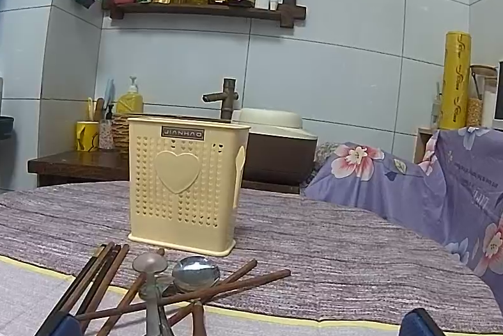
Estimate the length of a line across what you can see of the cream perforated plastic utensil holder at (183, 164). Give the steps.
Physical size ≈ 13.6 cm
Edge pixels: (130, 178), (239, 191)
Size in the image = √((239 − 130)² + (191 − 178)²) = 110 px
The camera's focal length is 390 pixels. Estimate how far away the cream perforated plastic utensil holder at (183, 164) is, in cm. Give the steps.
Distance from the camera = focal length × physical size / size in the image = 390 × 13.6 / 110 = 48.2 cm
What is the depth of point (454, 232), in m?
0.98
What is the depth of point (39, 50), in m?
1.04
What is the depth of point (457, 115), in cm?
117.5
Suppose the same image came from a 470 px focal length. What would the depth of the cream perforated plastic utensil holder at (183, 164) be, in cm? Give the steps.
Distance from the camera = focal length × physical size / size in the image = 470 × 13.6 / 110 = 58.1 cm
